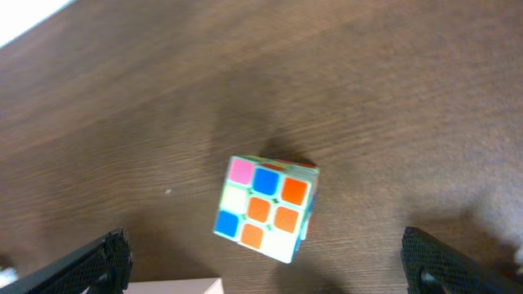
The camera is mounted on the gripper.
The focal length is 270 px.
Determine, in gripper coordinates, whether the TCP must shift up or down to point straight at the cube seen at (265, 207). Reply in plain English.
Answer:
In the end effector's frame, the vertical direction toward the cube seen at (265, 207) is down.
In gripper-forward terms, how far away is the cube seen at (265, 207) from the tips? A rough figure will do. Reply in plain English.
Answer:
The gripper's remaining advance to be level with the cube seen at (265, 207) is 0.07 metres.
